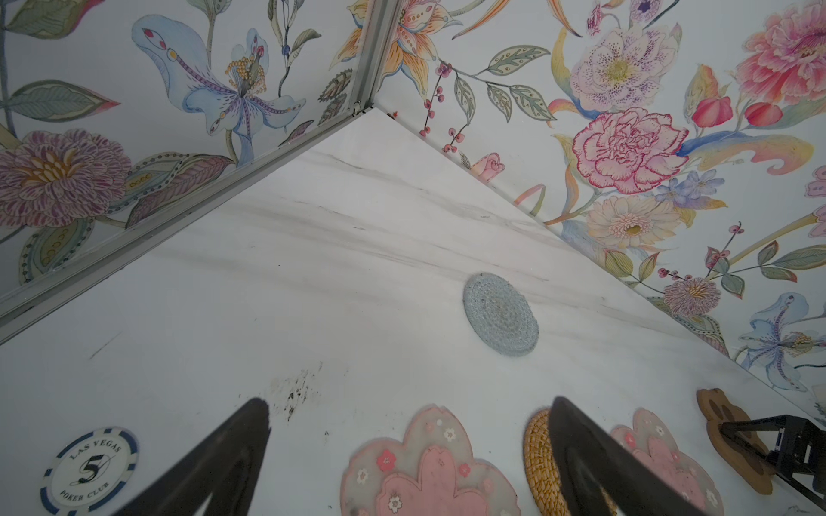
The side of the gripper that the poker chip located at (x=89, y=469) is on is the left.
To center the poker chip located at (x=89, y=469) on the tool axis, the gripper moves 0.188 m to the left and 0.098 m down.
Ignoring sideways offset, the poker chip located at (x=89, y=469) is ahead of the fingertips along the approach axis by 0.040 m.
